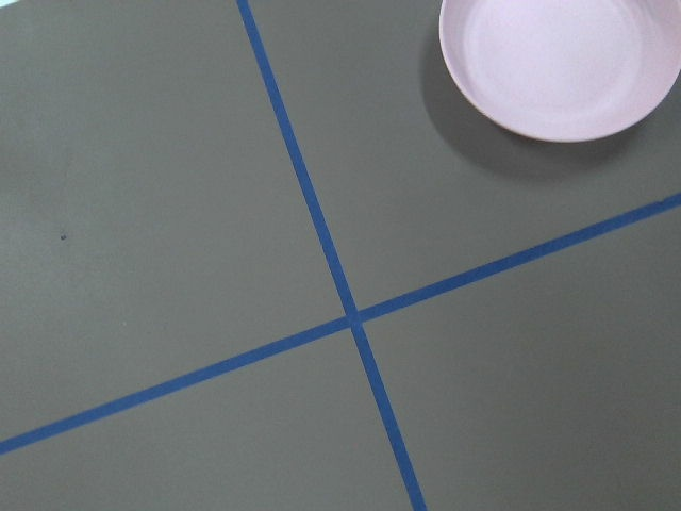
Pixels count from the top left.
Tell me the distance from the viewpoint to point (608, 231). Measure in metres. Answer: 0.404 m
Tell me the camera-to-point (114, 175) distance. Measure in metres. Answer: 0.441 m
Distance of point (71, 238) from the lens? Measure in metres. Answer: 0.434 m
